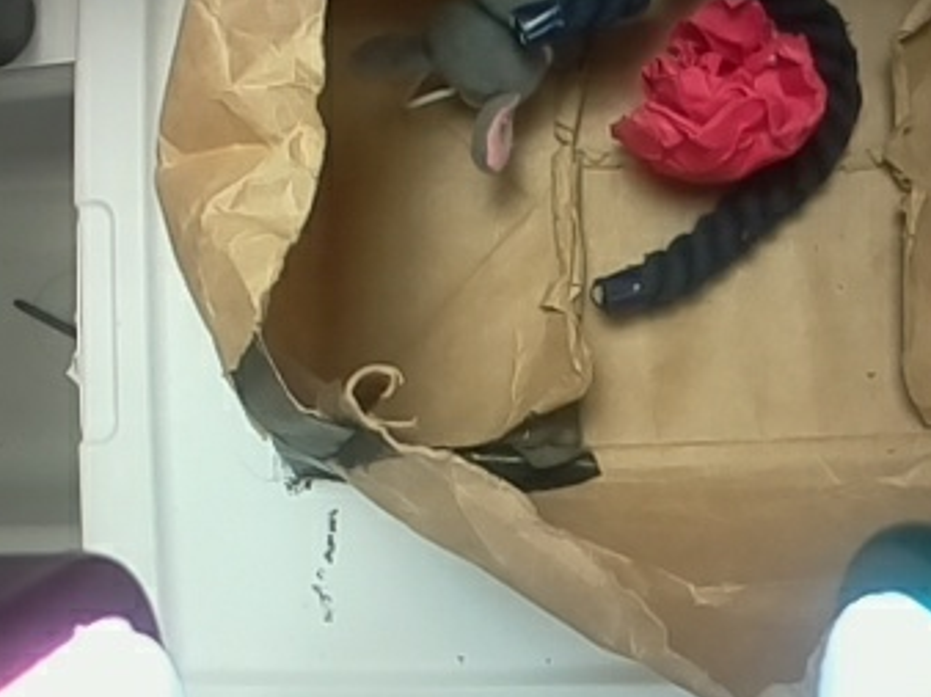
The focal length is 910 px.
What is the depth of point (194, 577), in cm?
30.0
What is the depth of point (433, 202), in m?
0.30
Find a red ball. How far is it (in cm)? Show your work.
Location: (725, 92)
Opposite edges: (664, 177), (785, 30)
Size in the image = sqrt((785 - 664)^2 + (177 - 30)^2) = 190 px
Physical size: about 5.3 cm
Distance from the camera = focal length * physical size / size in the image = 910 * 5.3 / 190 = 25.4 cm
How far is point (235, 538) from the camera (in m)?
0.30
